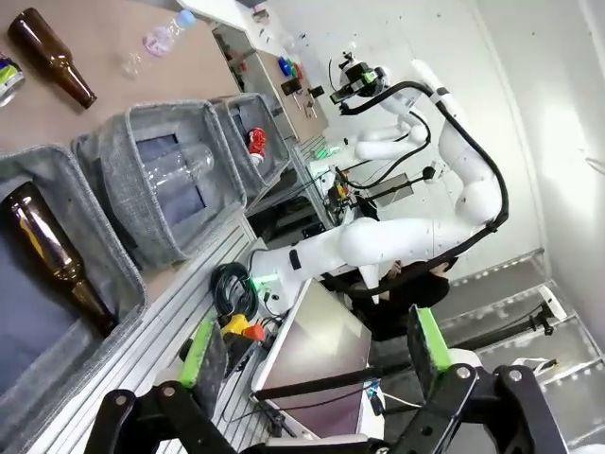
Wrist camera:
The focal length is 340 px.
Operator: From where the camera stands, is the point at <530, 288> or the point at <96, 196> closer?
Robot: the point at <96, 196>
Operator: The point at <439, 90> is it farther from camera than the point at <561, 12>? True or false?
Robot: false
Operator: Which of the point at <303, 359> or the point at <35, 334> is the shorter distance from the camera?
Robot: the point at <35, 334>
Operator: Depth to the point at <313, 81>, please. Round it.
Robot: approx. 324 centimeters
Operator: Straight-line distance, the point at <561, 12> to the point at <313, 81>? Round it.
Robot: approx. 242 centimeters
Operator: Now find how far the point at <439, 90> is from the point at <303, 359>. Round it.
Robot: approx. 84 centimeters
